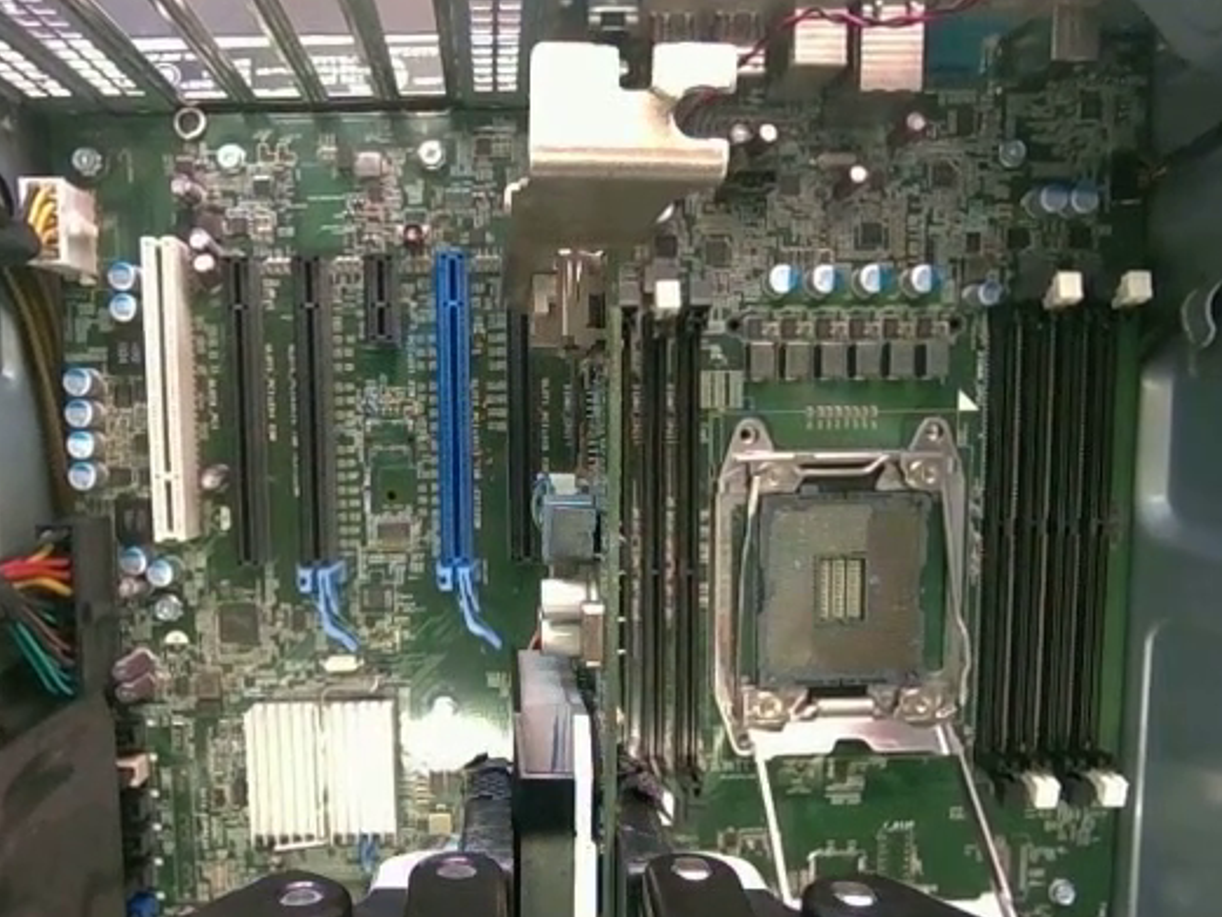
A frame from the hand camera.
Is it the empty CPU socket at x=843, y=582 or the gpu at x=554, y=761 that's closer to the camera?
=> gpu
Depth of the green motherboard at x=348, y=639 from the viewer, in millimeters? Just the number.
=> 267
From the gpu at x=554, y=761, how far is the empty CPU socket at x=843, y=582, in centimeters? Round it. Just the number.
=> 17
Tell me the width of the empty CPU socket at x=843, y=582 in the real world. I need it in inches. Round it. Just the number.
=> 2
